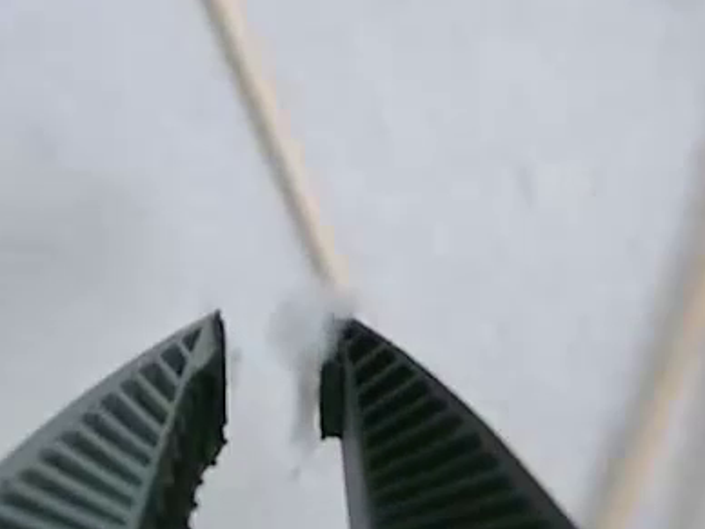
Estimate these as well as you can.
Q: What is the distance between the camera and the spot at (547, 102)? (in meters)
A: Maybe 0.193 meters.
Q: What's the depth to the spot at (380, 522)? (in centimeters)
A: It's roughly 9.3 centimeters from the lens.
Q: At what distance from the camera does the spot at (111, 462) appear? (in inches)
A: The depth is 3.8 inches.
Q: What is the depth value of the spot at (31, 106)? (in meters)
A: Depth: 0.198 meters.
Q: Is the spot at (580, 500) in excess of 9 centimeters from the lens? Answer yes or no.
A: yes
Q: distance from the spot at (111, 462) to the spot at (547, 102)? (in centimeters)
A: It's about 13.6 centimeters.
